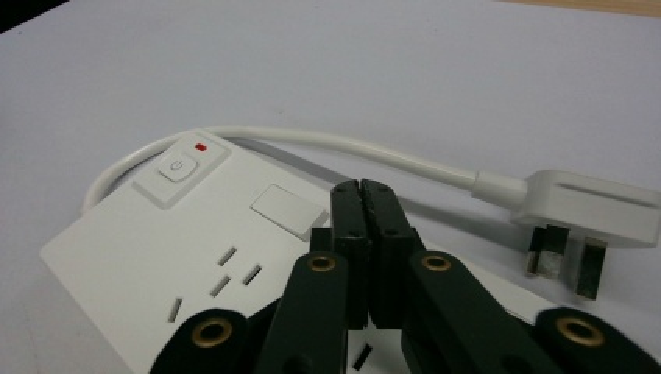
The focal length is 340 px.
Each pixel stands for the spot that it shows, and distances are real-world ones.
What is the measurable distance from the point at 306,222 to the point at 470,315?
7.3 centimetres

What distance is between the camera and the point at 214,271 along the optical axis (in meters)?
0.115

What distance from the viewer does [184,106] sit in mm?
224

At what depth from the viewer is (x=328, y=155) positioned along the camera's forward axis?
17.9cm

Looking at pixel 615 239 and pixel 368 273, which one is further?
pixel 615 239

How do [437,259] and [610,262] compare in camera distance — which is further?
[610,262]

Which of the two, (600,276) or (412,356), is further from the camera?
(600,276)

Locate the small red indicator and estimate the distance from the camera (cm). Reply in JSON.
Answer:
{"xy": [201, 145], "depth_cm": 15.5}

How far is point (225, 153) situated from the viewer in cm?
15.0

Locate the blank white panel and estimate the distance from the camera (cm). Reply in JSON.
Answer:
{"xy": [289, 209], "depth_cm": 12.6}

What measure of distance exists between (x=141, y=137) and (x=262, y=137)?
0.289 feet

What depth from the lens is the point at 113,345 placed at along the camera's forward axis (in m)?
0.104

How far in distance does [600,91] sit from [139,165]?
25.9cm

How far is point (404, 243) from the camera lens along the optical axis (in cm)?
7.5

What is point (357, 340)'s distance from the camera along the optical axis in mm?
78

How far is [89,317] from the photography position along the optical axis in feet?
0.365

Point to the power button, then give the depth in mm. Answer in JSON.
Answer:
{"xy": [178, 167], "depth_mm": 148}

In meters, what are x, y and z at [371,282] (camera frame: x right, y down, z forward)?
(0.010, 0.023, 0.079)

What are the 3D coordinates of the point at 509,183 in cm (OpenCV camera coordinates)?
(6.4, -0.1, 12.0)

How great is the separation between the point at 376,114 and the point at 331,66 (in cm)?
6.2
